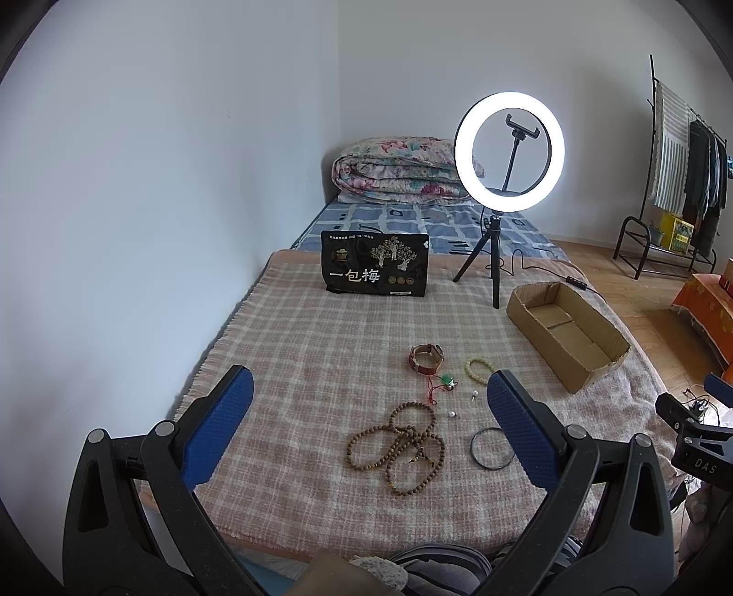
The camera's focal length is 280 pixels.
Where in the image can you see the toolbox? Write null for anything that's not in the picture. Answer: null
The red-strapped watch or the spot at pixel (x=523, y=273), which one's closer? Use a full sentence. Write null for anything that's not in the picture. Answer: Between the spot at pixel (x=523, y=273) and the red-strapped watch, the lens is nearest to the red-strapped watch.
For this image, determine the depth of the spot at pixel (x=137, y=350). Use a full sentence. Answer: Relative to the camera, the spot at pixel (x=137, y=350) sits at a depth of 311 mm.
